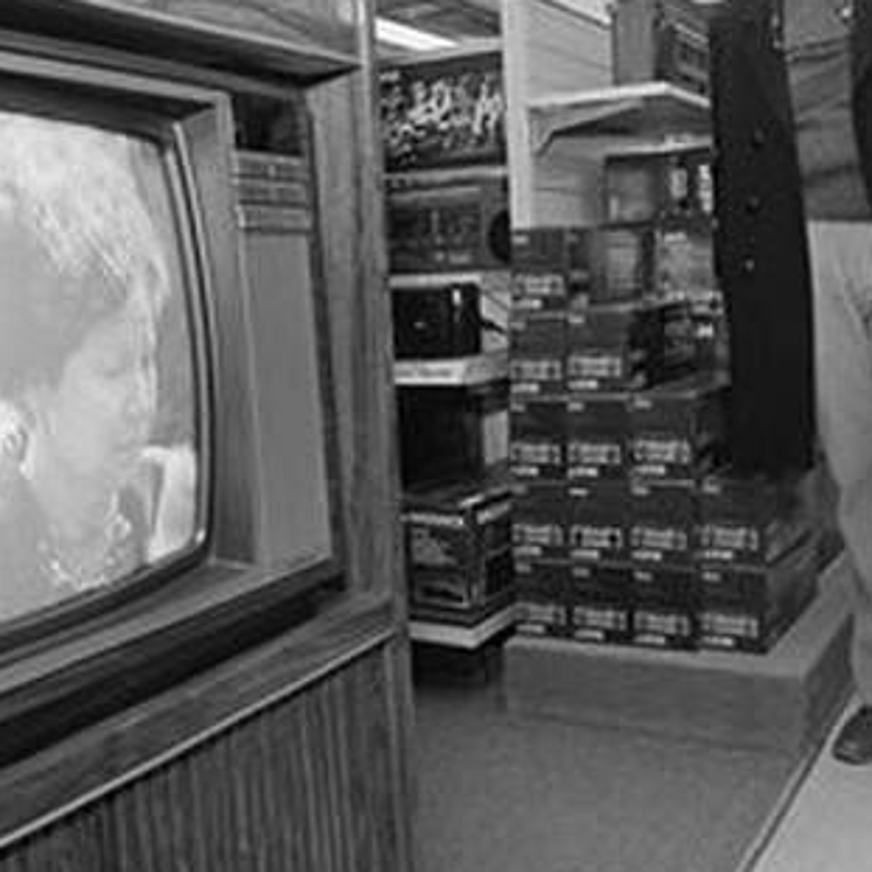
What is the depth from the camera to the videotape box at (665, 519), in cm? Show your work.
Opposite edges: (661, 483), (661, 563)
True span across the line of sight ≈ 15.6 cm
Apparent span = 563 - 483 = 80 px
Focal length ≈ 1190 px
Depth = focal length · true span / apparent span = 1190 · 15.6 / 80 = 232.1 cm
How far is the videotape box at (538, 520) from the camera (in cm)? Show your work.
Opposite edges: (541, 483), (541, 557)
True span across the line of sight ≈ 15.2 cm
Apparent span = 557 - 483 = 74 px
Depth = focal length · true span / apparent span = 1190 · 15.2 / 74 = 244.4 cm
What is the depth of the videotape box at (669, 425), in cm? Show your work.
Opposite edges: (674, 383), (674, 481)
True span across the line of sight ≈ 19.0 cm
Apparent span = 481 - 383 = 98 px
Depth = focal length · true span / apparent span = 1190 · 19.0 / 98 = 230.7 cm
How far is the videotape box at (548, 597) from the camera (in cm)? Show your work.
Opposite edges: (544, 557), (544, 637)
True span across the line of sight ≈ 16.2 cm
Apparent span = 637 - 557 = 80 px
Depth = focal length · true span / apparent span = 1190 · 16.2 / 80 = 241.0 cm
